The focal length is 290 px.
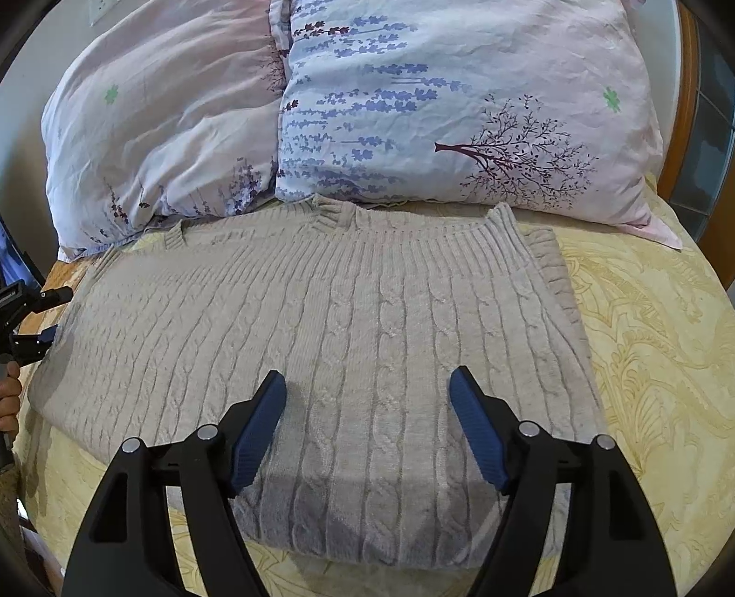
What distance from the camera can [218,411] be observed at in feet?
0.38

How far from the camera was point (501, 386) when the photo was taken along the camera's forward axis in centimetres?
11.3

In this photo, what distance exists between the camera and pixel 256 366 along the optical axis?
0.441 ft

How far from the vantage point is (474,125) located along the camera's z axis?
0.589 ft

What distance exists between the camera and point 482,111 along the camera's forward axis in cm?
17.1

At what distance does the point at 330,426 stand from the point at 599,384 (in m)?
0.16

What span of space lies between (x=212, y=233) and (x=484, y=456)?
29.8cm

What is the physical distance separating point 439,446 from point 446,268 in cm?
10.8

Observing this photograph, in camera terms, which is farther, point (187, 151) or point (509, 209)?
point (187, 151)

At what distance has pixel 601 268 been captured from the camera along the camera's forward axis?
7.16 inches

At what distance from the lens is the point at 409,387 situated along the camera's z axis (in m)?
0.12

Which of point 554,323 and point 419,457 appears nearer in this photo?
point 419,457

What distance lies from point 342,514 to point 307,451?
0.03 m

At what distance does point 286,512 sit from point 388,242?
178mm

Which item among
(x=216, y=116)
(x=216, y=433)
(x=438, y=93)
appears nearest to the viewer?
(x=216, y=433)

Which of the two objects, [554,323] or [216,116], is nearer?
[554,323]

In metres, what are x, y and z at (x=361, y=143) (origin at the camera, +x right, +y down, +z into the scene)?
(-0.005, -0.125, 0.208)

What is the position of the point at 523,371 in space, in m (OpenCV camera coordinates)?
(0.072, 0.034, 0.116)

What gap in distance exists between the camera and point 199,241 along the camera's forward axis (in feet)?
0.84

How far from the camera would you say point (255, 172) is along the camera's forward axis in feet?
0.85

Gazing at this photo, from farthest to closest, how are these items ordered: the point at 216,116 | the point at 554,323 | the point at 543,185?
1. the point at 216,116
2. the point at 543,185
3. the point at 554,323

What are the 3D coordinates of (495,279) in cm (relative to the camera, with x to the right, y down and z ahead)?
(7.7, -1.1, 16.0)
